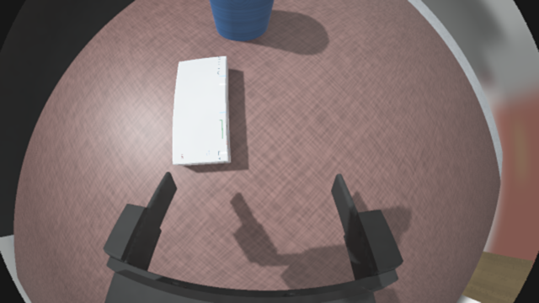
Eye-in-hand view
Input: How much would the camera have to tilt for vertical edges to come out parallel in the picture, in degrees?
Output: approx. 81 deg
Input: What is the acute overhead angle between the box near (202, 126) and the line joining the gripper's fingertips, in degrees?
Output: approx. 85 deg
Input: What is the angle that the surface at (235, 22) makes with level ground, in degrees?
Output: approx. 87 deg
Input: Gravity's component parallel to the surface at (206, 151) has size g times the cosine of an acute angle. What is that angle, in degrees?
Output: approx. 90 deg
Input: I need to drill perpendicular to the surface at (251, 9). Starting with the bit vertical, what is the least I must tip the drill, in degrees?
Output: approx. 87 deg
